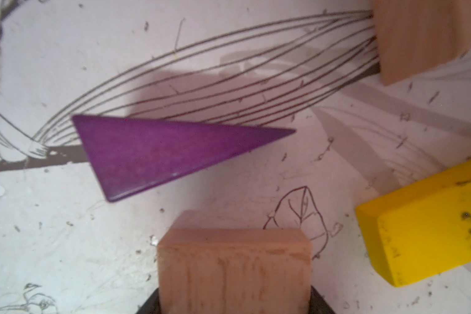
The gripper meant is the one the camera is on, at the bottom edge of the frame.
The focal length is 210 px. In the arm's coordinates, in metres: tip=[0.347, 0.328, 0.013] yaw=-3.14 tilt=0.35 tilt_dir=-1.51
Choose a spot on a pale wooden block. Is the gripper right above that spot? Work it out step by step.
Pale wooden block: pixel (233, 272)
Going straight down, the gripper lands at: (235, 299)
Gap right in the image ≈ -0.001 m
Gap up in the image ≈ 0.020 m
Image right, in the arm's axes = (cos(yaw), sin(yaw)) = (cos(-3.14), sin(-3.14)) = (-1.000, -0.002)
Image up, in the arm's axes = (-sin(yaw), cos(yaw)) = (0.002, -1.000)
Move = gap right × image right + gap up × image up = -0.001 × (-1.000, -0.002) + 0.020 × (0.002, -1.000) = (0.001, -0.020) m
Goal = tip + move = (0.347, 0.328) + (0.001, -0.020) = (0.348, 0.308) m
Distance to move = √(0.001² + (-0.020)²) = 0.02002 m
Lined up (within 0.02 m)? 0.02002 ≥ 0.02, so no
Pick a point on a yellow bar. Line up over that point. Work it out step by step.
Yellow bar: pixel (449, 211)
Going straight down, the gripper lands at: (235, 299)
Gap right in the image ≈ 0.078 m
Gap up in the image ≈ 0.043 m
Image right, in the arm's axes = (cos(yaw), sin(yaw)) = (cos(-3.14), sin(-3.14)) = (-1.000, -0.002)
Image up, in the arm's axes = (-sin(yaw), cos(yaw)) = (0.002, -1.000)
Move = gap right × image right + gap up × image up = 0.078 × (-1.000, -0.002) + 0.043 × (0.002, -1.000) = (-0.078, -0.043) m
Goal = tip + move = (0.347, 0.328) + (-0.078, -0.043) = (0.269, 0.285) m
Distance to move = √((-0.078)² + (-0.043)²) = 0.089 m
Lined up before moving (within 0.02 m)? 0.089 ≥ 0.02, so no
